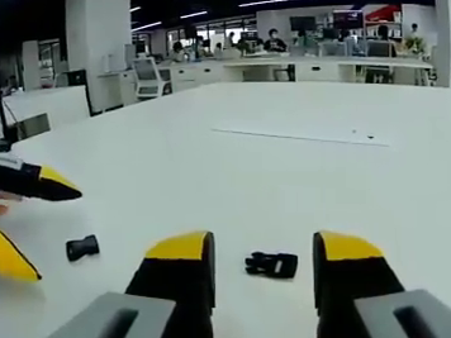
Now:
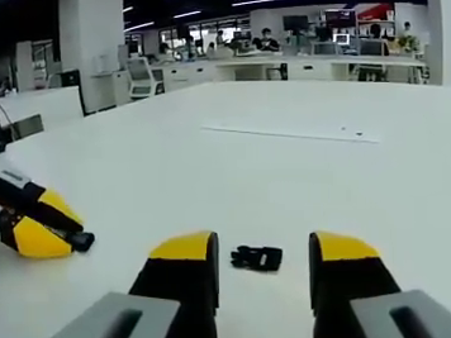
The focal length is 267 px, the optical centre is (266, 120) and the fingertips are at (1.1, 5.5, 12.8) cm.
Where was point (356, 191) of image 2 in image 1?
[367, 195]
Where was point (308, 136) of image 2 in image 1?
[318, 138]
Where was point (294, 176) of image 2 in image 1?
[304, 180]
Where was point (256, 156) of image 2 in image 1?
[266, 159]
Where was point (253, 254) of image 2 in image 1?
[268, 260]
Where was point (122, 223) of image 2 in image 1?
[128, 227]
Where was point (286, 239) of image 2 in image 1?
[294, 243]
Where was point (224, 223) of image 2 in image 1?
[227, 227]
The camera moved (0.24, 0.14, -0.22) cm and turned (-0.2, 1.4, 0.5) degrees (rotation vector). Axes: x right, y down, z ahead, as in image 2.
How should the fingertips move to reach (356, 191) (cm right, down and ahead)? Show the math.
In image 1: (367, 195)
Lens distortion: too large to triangulate
Depth by eye ≈ 22.6 cm
Right of the camera ≈ 8.1 cm
Down from the camera ≈ 6.4 cm
Offset = (right, down, depth) - fingertips = (8.1, 6.4, 22.6) - (1.1, 5.5, 12.8) = (7.0, 0.9, 9.8) cm
Between the fingers? no
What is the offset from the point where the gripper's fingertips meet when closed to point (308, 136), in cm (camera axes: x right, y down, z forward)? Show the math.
In image 1: (318, 138)
Lens distortion: small
Without the rotation = (318, 138) rotated by (0.2, -1.4, -0.5) degrees = (311, 137)
Disparity in x = 311 - 308 = 3 px, too small to triangulate
Depth by eye ≈ 38.1 cm
Right of the camera = (x - centre x) · depth / focal length = (308 - 266) · 38.1 / 267 = 6.0 cm
Down from the camera = (y - centre y) · depth / focal length = (136 - 120) · 38.1 / 267 = 2.3 cm
Offset = (right, down, depth) - fingertips = (6.0, 2.3, 38.1) - (1.1, 5.5, 12.8) = (4.9, -3.2, 25.3) cm
Between the fingers? no
